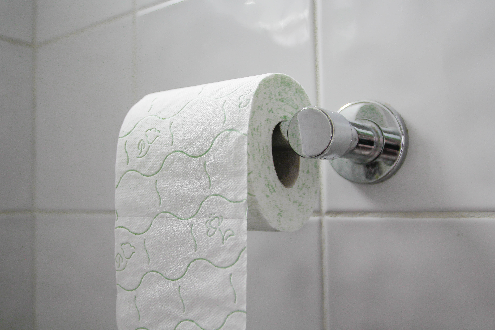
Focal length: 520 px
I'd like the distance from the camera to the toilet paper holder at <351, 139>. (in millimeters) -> 321
